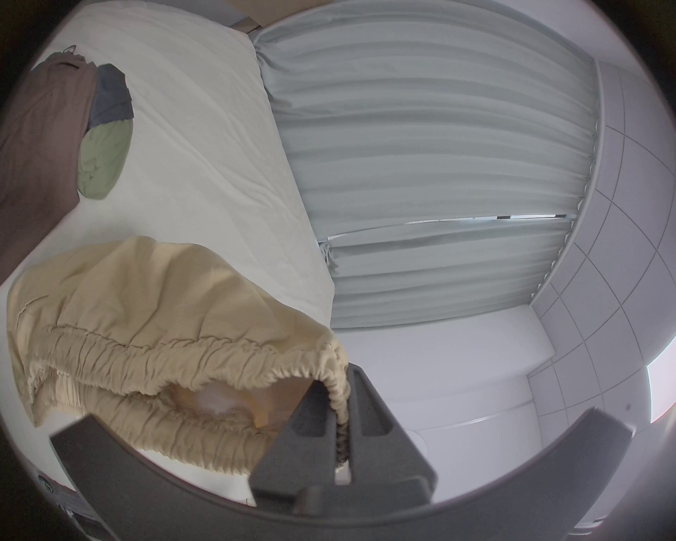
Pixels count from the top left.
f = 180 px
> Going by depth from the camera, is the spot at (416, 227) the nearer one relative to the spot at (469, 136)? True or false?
False.
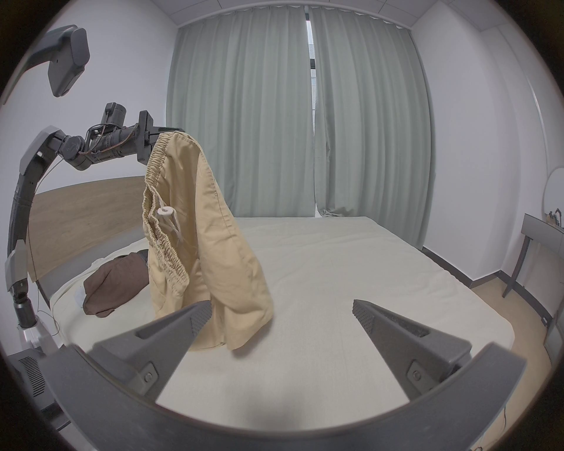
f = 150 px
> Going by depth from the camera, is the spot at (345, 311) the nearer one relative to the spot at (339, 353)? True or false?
False.
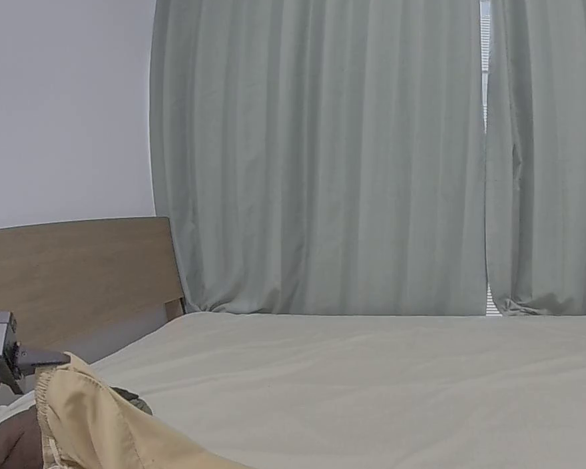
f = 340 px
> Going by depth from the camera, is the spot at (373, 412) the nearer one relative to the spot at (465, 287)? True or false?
True.
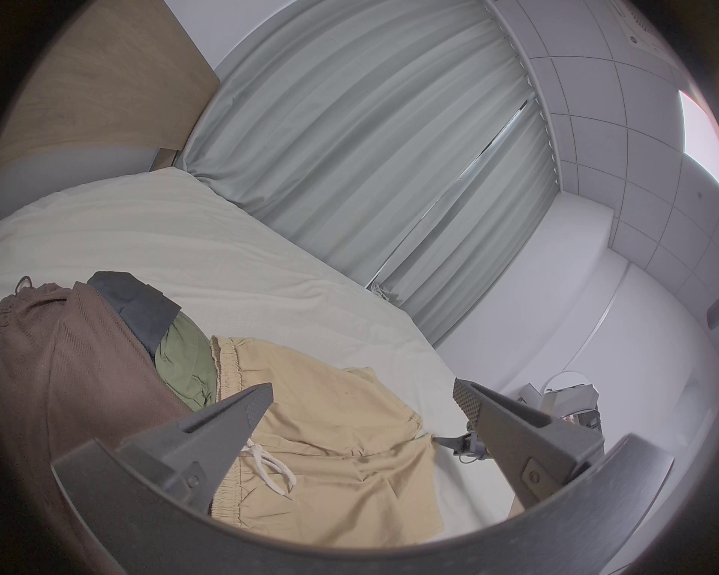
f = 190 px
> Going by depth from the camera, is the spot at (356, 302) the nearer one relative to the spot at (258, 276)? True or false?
False.
